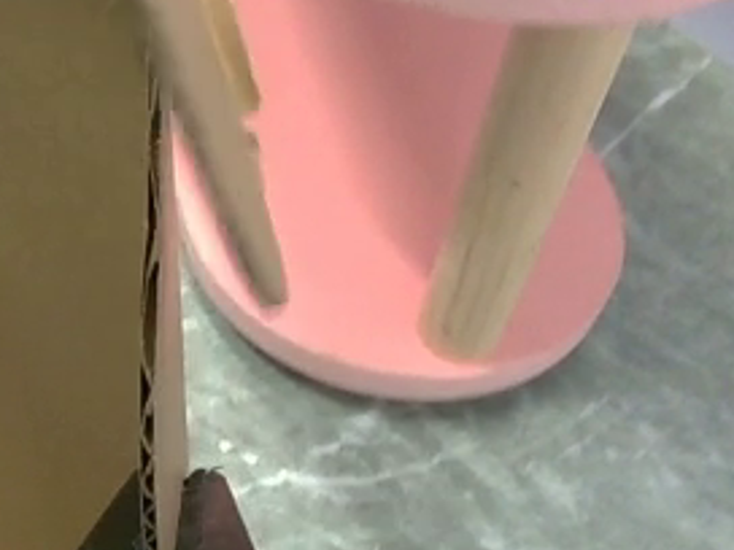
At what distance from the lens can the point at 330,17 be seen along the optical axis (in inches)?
20.09

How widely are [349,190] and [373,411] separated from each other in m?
0.093

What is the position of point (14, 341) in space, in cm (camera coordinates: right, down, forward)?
(-5.8, 1.1, 16.9)

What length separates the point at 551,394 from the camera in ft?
1.396

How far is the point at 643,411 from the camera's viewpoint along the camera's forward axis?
427mm

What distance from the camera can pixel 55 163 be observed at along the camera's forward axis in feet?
0.424

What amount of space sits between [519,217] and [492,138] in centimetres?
2.8

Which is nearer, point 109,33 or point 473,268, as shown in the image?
point 109,33

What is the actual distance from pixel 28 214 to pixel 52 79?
2.7 centimetres

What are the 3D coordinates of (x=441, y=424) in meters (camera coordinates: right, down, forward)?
(0.027, 0.057, 0.407)

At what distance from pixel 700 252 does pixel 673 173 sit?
48 millimetres

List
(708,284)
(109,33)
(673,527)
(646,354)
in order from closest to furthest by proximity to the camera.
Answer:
1. (109,33)
2. (673,527)
3. (646,354)
4. (708,284)

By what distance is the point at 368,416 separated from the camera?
0.404m

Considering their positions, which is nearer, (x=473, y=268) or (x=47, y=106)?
(x=47, y=106)

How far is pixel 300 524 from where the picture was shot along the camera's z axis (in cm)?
37.0

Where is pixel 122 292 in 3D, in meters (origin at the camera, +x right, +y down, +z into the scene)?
(-0.031, 0.002, 0.134)

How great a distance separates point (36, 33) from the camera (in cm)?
11.8

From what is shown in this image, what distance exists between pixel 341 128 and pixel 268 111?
0.105 ft

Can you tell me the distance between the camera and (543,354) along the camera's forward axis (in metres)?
0.404

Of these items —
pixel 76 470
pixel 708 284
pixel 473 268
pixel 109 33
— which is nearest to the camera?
pixel 109 33

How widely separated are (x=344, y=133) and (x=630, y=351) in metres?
0.148

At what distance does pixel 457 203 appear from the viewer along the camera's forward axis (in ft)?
1.147
